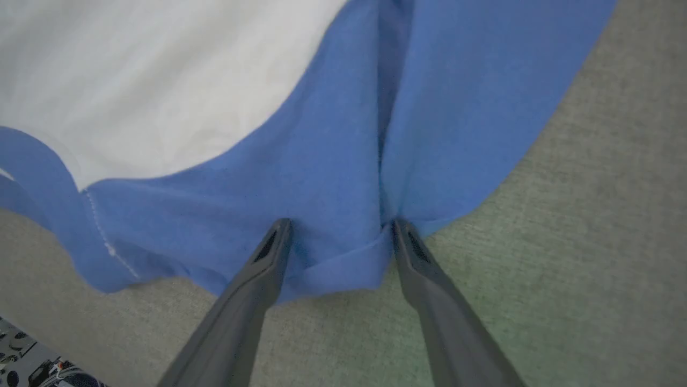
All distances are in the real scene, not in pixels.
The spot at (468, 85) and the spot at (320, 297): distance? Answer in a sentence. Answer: The distance from the spot at (468, 85) to the spot at (320, 297) is 9.5 cm.
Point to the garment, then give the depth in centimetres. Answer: (332, 161), 9.8 cm
